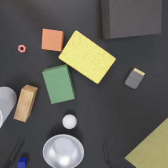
Estimate the true distance between the ball at (69, 121) and the cube at (52, 40). (Unit: cm)
=> 20.4 cm.
Estimate the true distance between the block at (59, 83) and the box at (131, 18). (Unit: cm)
=> 20.1 cm.
Estimate the true distance between the point at (111, 95) and the sponge at (87, 57). (Unit: cm)
=> 13.0 cm.
Estimate the true distance between the point at (57, 7) and the nut at (20, 48). (Unit: cm)
=> 13.3 cm.
Estimate the true distance between the point at (154, 143) and the point at (13, 45). (Unit: cm)
=> 138.3 cm.
Estimate the true distance between the point at (60, 8) and the point at (28, 66). (Unit: cm)
=> 16.1 cm.
Next: the block at (59, 83) or the box at (131, 18), which is closer to the camera?
=> The box.
What's the range from the camera to the ball at (69, 121)? (Unit: cm)
=> 39.9 cm.
